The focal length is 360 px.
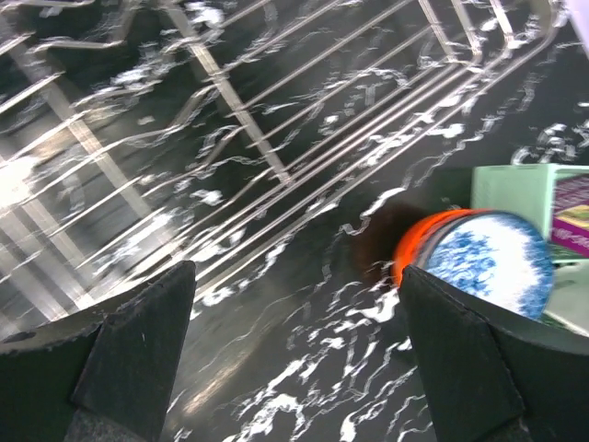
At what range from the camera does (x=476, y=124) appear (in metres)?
0.371

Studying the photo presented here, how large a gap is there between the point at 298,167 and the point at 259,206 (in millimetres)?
52

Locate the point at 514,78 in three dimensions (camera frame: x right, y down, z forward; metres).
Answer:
(0.228, -0.154, 0.375)

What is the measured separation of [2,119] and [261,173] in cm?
20.5

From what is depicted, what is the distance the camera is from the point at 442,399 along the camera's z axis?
10.5cm

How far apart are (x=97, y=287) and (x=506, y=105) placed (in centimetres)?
43.7

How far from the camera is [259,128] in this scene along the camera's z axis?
0.321m

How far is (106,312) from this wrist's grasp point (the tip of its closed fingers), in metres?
0.074

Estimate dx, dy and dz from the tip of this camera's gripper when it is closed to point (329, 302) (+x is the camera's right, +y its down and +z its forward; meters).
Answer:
(0.033, 0.058, 0.209)

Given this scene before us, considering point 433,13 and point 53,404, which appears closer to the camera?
point 53,404

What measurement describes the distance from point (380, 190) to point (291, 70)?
140mm

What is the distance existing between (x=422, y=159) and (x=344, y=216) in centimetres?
10.0

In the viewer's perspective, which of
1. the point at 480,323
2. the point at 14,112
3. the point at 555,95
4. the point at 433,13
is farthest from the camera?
the point at 555,95

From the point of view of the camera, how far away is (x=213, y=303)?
1.087 ft

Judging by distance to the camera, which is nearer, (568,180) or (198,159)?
(198,159)

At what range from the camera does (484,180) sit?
1.198ft

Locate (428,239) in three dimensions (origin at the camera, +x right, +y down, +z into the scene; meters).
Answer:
(0.104, 0.012, 0.288)

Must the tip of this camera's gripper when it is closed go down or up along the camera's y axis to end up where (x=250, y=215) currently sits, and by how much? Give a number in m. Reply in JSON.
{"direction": "up", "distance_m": 0.028}

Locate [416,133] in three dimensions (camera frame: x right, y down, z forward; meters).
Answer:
(0.118, -0.090, 0.357)

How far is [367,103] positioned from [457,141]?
106 mm

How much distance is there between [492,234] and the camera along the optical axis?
1.011 ft

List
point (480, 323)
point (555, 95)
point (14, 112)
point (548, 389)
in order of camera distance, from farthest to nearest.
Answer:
1. point (555, 95)
2. point (14, 112)
3. point (480, 323)
4. point (548, 389)

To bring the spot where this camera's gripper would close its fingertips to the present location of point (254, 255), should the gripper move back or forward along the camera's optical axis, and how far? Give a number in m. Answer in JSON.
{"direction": "forward", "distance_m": 0.186}

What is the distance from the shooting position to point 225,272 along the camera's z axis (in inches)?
13.01

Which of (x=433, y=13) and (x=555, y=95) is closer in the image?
(x=433, y=13)

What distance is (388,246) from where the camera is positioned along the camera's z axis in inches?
14.39

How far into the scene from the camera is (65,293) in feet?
0.989
